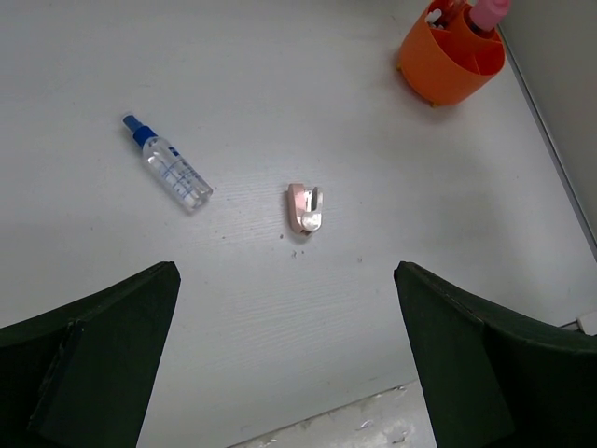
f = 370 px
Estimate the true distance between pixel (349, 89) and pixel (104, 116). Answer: 34.2 cm
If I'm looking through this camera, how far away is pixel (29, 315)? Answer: 33.6 cm
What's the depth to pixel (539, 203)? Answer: 63.0 cm
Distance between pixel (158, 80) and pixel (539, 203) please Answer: 63.6 cm
